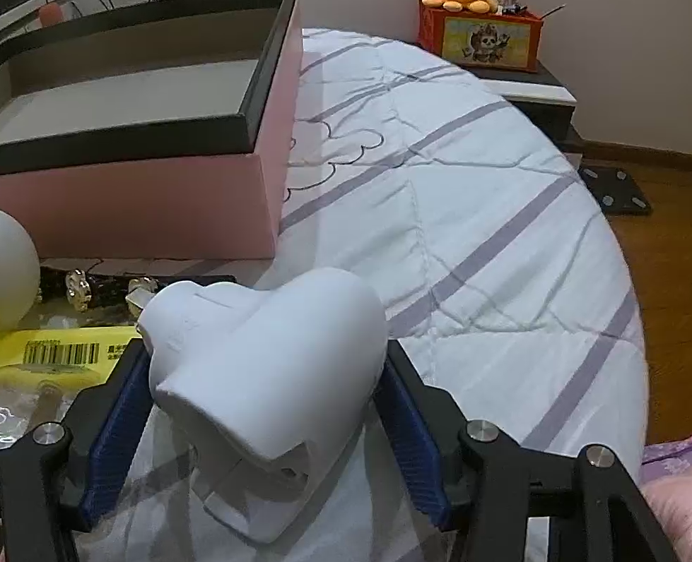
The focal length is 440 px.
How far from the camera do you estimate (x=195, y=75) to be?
27.6cm

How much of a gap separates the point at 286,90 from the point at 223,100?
6.7cm

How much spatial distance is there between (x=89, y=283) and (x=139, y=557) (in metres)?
0.097

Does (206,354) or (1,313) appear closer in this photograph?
(206,354)

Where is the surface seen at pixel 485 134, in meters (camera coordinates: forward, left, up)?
(0.218, -0.078, 0.076)

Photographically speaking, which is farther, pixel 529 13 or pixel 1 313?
pixel 529 13

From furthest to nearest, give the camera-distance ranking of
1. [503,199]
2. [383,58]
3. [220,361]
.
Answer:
[383,58] > [503,199] > [220,361]

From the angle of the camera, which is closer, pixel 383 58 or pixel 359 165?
pixel 359 165

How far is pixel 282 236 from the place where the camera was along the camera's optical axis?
0.167m

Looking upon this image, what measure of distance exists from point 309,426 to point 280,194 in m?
0.109

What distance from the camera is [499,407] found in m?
0.119

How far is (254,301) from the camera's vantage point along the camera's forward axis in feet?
0.326

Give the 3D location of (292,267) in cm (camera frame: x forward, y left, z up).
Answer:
(15.6, 1.9, 0.5)

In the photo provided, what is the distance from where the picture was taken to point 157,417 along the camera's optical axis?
0.115 meters

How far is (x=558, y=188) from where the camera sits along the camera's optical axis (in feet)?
0.617

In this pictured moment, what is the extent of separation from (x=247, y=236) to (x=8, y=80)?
0.336 m

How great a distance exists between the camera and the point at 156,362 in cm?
9.2

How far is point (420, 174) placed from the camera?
0.193m

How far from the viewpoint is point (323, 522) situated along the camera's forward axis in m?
0.098

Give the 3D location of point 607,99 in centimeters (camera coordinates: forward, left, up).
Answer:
(128.1, -98.8, 60.9)

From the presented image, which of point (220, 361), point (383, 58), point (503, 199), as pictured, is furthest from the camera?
point (383, 58)

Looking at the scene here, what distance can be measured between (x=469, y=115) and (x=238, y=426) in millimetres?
217

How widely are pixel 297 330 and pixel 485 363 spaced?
68 millimetres
